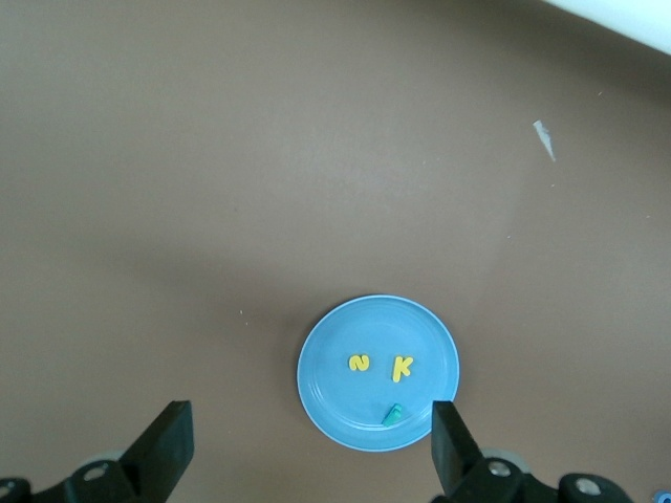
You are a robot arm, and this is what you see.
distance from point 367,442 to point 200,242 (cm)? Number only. 32.2
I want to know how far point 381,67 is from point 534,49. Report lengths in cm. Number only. 19.0
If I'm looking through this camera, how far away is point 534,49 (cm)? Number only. 49.2
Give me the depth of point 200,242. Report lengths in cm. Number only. 49.3
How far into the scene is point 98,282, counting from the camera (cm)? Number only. 49.1
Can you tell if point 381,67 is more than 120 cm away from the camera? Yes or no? No
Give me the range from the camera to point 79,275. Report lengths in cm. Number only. 48.9
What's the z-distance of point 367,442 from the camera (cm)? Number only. 50.5
